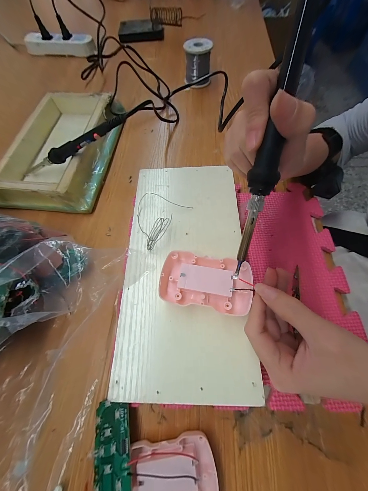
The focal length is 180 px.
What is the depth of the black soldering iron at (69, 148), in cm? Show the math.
Opposite edges: (27, 171), (125, 121)
Physical span parallel to the image plane ≈ 17.3 cm
Span in the image = √((125 - 27)² + (171 - 121)²) = 110 px
Distance = focal length · physical span / span in the image = 180 · 17.3 / 110 = 28.3 cm
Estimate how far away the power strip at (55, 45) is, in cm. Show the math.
Opposite edges: (24, 43), (95, 46)
Physical span parallel to the image plane ≈ 19.9 cm
Span in the image = √((95 - 24)² + (46 - 43)²) = 71 px
Distance = focal length · physical span / span in the image = 180 · 19.9 / 71 = 50.5 cm
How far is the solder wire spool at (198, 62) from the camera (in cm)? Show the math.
Opposite edges: (198, 37), (198, 87)
Physical span parallel to the image plane ≈ 11.4 cm
Span in the image = 87 - 37 = 50 px
Distance = focal length · physical span / span in the image = 180 · 11.4 / 50 = 41.0 cm
